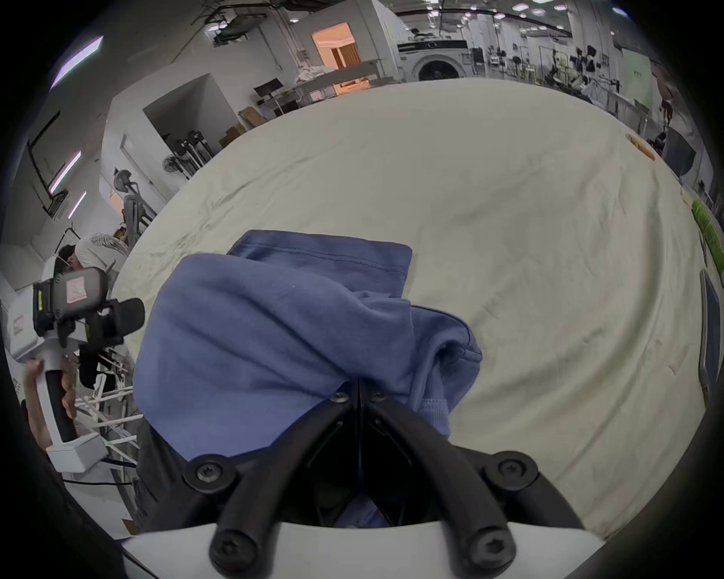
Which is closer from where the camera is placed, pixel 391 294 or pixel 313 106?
pixel 391 294

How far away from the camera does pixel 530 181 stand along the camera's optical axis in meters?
0.138

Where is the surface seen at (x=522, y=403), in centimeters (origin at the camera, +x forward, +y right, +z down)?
(7.8, 8.0, 5.7)

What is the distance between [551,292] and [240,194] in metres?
0.411

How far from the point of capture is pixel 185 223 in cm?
35.3

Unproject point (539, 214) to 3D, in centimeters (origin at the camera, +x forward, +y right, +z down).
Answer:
(12.0, 13.5, -5.8)

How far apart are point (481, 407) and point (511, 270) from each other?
8.0 cm

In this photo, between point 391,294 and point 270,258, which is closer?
point 391,294

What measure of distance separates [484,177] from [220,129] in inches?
260.81

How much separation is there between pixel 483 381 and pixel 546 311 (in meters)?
0.054

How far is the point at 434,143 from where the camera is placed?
0.208 metres

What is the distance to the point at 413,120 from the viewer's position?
0.270 meters

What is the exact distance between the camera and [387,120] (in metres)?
0.293

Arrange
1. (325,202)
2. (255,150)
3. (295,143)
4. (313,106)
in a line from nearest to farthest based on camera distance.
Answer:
(325,202)
(295,143)
(255,150)
(313,106)

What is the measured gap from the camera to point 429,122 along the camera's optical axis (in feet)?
0.826

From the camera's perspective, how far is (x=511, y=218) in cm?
12.6

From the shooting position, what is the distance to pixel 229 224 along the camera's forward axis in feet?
0.829

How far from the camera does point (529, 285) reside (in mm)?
101

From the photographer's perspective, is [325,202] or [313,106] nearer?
[325,202]

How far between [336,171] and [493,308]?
22.0cm

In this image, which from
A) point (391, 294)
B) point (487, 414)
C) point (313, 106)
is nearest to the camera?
point (487, 414)

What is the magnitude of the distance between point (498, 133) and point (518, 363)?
0.929ft

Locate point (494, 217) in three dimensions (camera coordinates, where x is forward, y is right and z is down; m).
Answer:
(0.131, 0.096, -0.053)
